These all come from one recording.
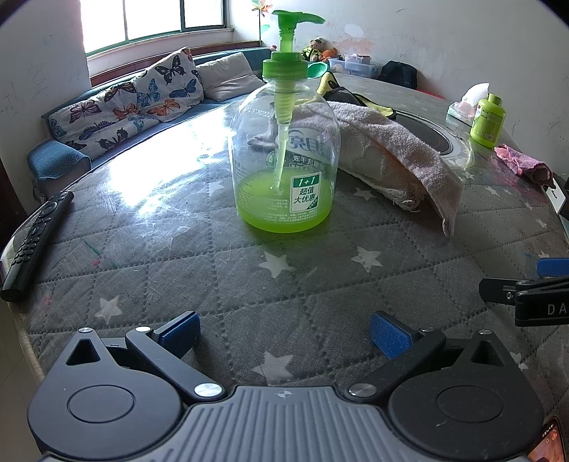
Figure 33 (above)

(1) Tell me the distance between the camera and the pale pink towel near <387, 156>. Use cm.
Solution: around 21.9 cm
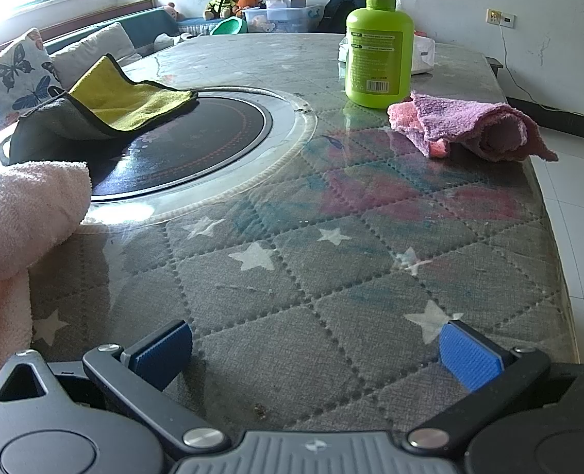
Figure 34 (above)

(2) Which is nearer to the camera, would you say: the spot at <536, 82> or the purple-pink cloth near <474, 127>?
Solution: the purple-pink cloth near <474, 127>
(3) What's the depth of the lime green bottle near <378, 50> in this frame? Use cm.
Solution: around 32.9 cm
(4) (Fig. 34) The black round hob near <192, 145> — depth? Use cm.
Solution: around 33.4 cm
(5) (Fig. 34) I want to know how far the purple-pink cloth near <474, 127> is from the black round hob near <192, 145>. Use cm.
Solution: around 23.9 cm
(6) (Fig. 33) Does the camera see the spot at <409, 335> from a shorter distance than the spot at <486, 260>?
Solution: yep
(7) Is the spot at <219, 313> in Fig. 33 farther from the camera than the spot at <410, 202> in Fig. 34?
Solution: nope
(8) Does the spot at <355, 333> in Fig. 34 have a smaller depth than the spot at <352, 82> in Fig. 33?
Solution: yep
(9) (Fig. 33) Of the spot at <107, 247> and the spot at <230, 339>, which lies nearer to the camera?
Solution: the spot at <230, 339>
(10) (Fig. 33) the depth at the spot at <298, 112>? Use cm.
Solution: around 14.9 cm
